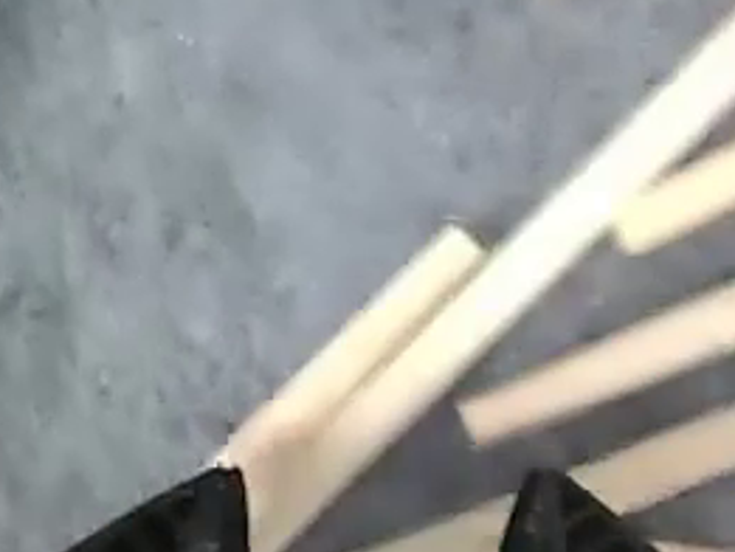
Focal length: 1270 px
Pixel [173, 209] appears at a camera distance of 13.2 centimetres.
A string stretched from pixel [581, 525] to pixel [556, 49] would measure 4.7 centimetres.
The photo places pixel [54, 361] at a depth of 13.5 centimetres.
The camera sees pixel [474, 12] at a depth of 12.9 centimetres.
